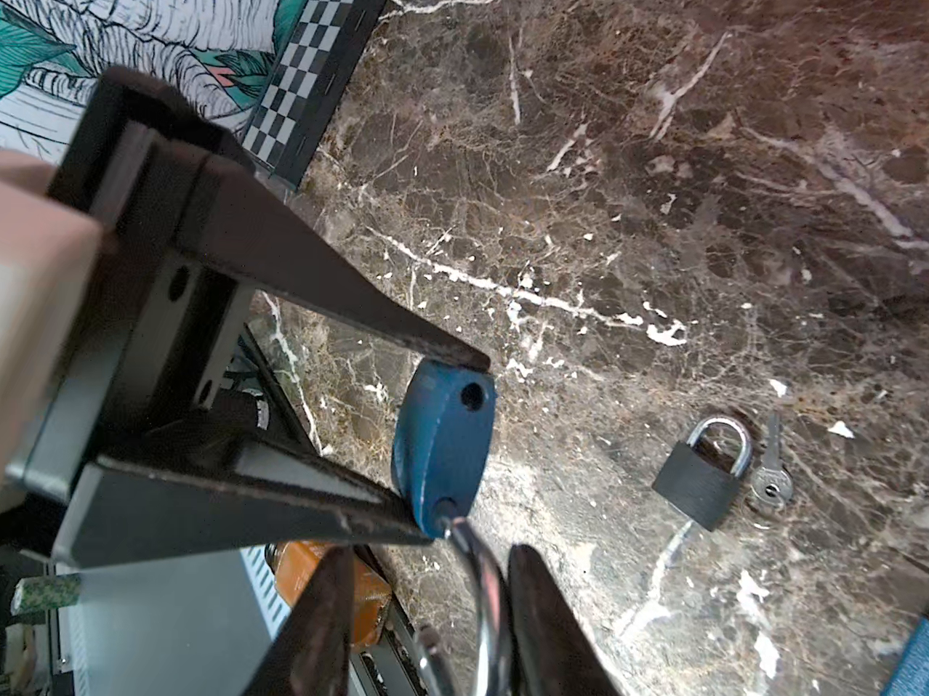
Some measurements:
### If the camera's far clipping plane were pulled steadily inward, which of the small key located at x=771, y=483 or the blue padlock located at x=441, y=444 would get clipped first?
the small key

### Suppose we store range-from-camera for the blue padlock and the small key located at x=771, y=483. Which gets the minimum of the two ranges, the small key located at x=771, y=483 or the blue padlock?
the blue padlock

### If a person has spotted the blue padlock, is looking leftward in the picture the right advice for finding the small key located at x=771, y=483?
no

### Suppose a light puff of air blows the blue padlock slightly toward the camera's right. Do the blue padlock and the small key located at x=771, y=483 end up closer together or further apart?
closer together

